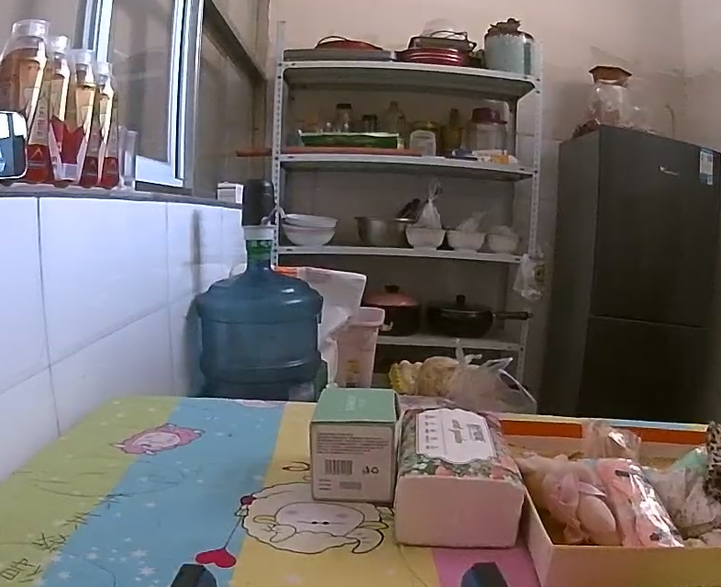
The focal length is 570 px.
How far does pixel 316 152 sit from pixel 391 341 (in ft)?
2.508

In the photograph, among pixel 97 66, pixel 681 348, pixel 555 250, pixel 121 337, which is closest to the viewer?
pixel 97 66

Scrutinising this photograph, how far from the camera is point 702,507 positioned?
1.093ft

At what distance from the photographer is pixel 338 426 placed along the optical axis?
402mm

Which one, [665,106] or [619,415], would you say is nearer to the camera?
[619,415]

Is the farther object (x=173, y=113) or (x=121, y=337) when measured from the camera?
(x=173, y=113)

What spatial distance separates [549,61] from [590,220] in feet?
2.966

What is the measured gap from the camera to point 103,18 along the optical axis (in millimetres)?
790

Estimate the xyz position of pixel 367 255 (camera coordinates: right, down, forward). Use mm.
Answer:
(28, -156, 2333)

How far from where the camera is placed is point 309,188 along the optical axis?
93.72 inches

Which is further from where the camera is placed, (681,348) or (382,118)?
(382,118)

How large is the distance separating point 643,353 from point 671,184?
25.87 inches

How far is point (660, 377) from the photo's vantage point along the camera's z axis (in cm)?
197.2

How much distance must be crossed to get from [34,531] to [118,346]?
44.1 centimetres

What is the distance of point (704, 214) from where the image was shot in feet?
6.103

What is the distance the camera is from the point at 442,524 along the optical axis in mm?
343

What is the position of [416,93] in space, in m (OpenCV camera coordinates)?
(0.244, -0.887, 2.359)

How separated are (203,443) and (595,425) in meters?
0.374

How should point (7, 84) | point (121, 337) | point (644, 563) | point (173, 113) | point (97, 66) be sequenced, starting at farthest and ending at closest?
point (173, 113) → point (121, 337) → point (97, 66) → point (7, 84) → point (644, 563)

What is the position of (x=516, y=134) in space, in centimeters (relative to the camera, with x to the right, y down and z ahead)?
(68.0, -72.8, 237.9)

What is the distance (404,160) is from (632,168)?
842 mm

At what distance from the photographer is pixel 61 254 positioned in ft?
1.935

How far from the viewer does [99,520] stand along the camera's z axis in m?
0.363
